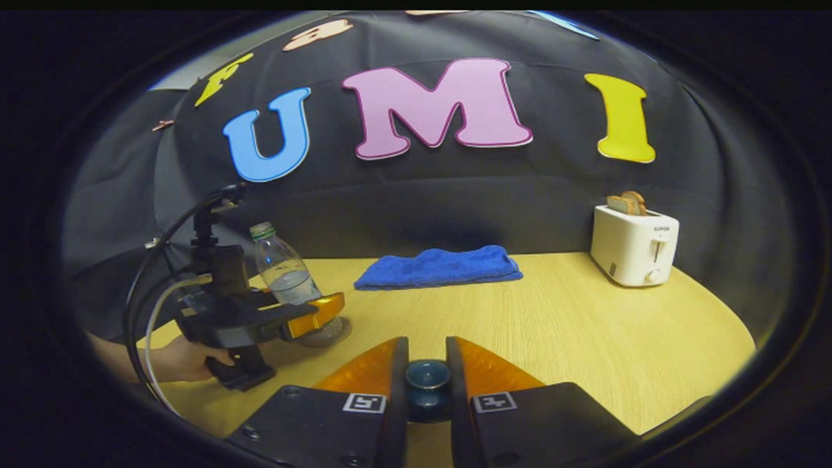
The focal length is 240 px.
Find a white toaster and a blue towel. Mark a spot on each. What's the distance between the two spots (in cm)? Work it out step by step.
White toaster: pixel (633, 238), depth ≈ 30.3 cm
Blue towel: pixel (439, 267), depth ≈ 51.7 cm
Offset in the image plane ≈ 32.9 cm
Depth offset = 51.7 − 30.3 = 21.4 cm
Distance = √(offset in the image plane² + depth offset²) = √(32.9² + 21.4²) = 39.2 cm
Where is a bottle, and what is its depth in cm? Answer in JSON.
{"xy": [282, 269], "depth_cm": 23.7}
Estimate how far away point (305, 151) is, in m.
0.496
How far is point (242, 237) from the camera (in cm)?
66.8
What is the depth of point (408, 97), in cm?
42.0
